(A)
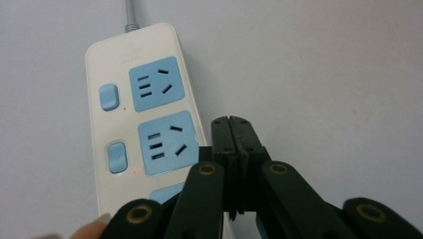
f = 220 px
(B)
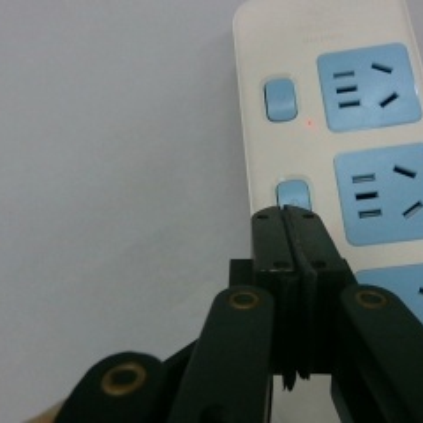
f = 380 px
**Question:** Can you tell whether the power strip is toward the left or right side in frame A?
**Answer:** left

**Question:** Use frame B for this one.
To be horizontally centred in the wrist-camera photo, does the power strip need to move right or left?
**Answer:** left

